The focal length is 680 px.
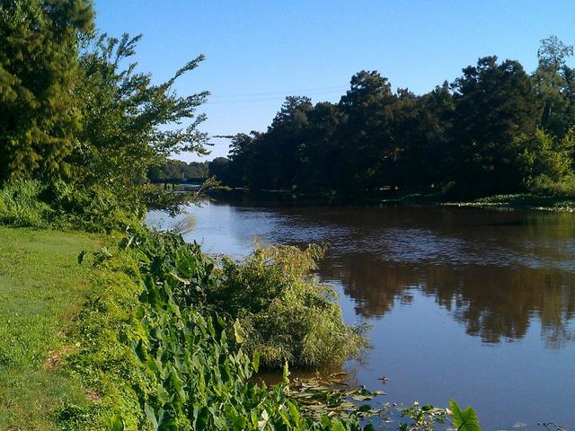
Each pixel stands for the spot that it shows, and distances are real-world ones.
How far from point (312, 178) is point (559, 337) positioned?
61097mm

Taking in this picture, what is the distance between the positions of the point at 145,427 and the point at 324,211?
42788 millimetres

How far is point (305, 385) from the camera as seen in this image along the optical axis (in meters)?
9.61

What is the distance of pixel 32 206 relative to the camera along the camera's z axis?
17.7m

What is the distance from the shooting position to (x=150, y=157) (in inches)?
768

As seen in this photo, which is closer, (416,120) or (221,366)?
(221,366)

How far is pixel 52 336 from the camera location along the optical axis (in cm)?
695

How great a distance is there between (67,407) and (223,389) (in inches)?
52.8

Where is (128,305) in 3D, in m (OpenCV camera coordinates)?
(-1.92, 1.08, 8.15)

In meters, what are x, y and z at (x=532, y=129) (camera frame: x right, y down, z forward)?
(18.85, -6.60, 52.22)

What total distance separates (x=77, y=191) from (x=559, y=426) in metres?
14.1

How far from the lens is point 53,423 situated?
491 centimetres

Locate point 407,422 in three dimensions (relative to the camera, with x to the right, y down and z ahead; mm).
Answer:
(1508, 2604, 8531)

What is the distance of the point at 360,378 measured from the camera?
1055 cm

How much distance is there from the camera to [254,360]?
650 centimetres

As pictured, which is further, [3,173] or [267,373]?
[3,173]

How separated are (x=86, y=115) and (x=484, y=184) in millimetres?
40676

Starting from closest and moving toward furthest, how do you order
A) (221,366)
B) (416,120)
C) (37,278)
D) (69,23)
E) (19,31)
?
(221,366), (37,278), (19,31), (69,23), (416,120)

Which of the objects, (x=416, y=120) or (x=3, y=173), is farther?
(x=416, y=120)

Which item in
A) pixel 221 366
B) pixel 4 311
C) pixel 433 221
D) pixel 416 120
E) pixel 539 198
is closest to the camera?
pixel 221 366

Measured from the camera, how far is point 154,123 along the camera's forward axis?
1962 cm

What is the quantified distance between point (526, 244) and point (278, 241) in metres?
9.97

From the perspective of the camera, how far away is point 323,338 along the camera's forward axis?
430 inches
